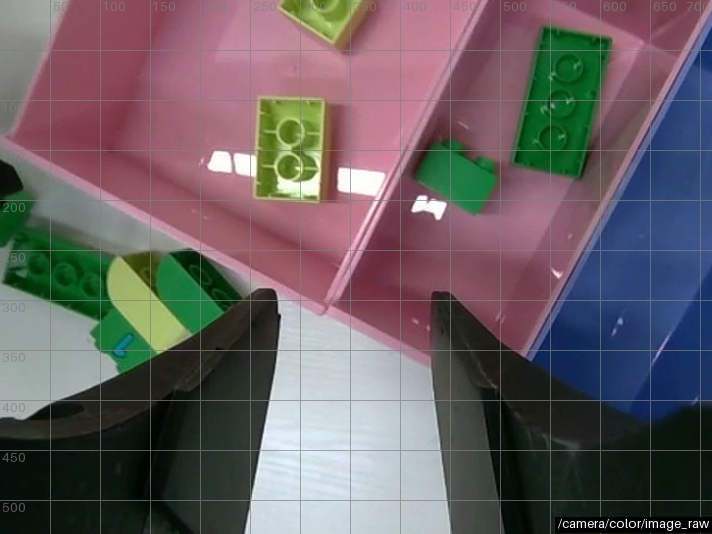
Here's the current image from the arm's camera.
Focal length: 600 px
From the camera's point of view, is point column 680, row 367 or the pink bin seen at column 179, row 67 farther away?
The pink bin seen at column 179, row 67, it's more distant.

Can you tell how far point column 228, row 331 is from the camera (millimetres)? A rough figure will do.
About 115 mm.

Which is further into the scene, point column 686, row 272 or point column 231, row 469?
It would be point column 686, row 272.

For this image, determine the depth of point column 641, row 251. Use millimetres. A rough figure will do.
Approximately 273 mm.

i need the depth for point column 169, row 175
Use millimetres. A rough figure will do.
Estimated at 304 mm.

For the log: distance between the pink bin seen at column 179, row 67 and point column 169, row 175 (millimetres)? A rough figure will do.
Close to 55 mm.

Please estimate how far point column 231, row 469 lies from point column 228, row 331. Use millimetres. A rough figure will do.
Around 25 mm, point to point.

